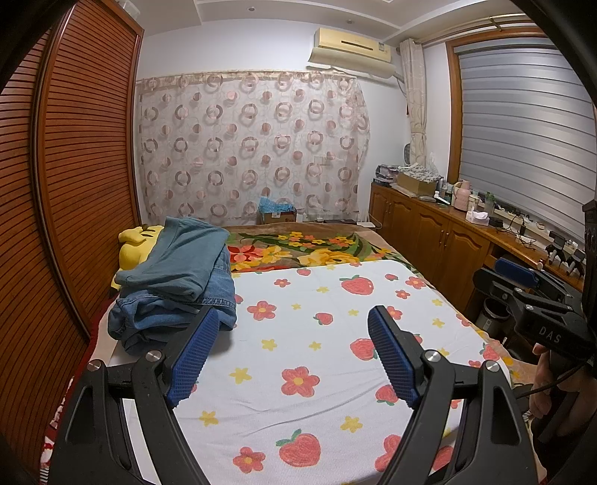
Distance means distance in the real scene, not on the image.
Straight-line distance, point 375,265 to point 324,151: six feet.
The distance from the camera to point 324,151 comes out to six feet.
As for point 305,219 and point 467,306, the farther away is point 305,219.
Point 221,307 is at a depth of one foot.
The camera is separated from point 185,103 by five feet.
